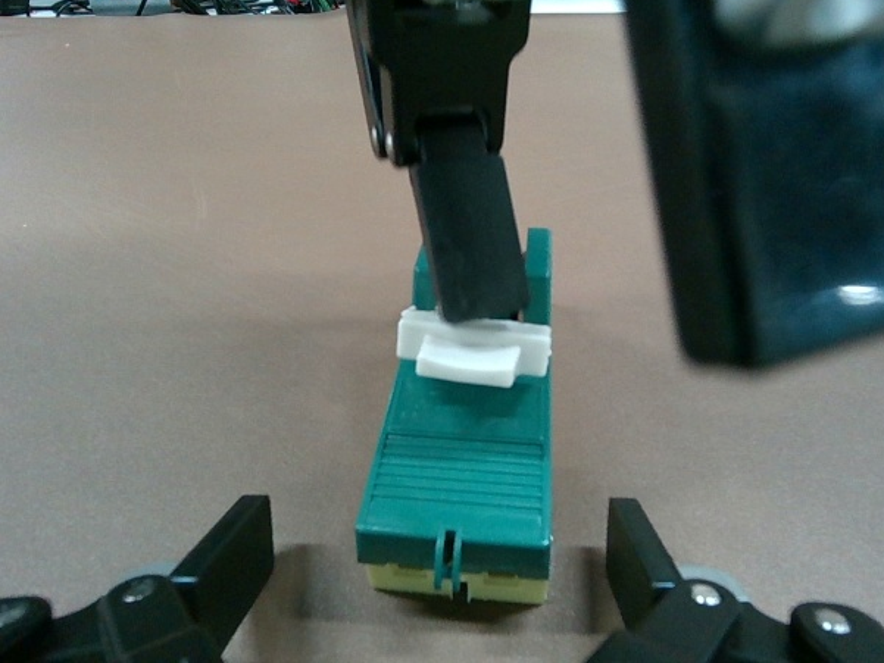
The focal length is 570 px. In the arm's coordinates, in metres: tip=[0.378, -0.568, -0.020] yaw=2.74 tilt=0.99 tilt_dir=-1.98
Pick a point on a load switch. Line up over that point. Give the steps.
Load switch: pixel (464, 457)
Going straight down, the gripper lands at: (439, 532)
Gap right in the image: about 0.008 m
Gap up in the image: about -0.004 m
Image right, in the arm's axes = (cos(yaw), sin(yaw)) = (cos(2.74), sin(2.74)) = (-0.920, 0.391)
Image up, in the arm's axes = (-sin(yaw), cos(yaw)) = (-0.391, -0.920)
Move = gap right * image right + gap up * image up = 0.008 * (-0.920, 0.391) + (-0.004) * (-0.391, -0.920) = (-0.006, 0.007) m
Goal = tip + move = (0.378, -0.568) + (-0.006, 0.007) = (0.372, -0.561) m
Distance to move = sqrt((-0.006)^2 + 0.007^2) = 0.009 m
Lined up before moving (within 0.02 m)? 0.009 < 0.02, so yes
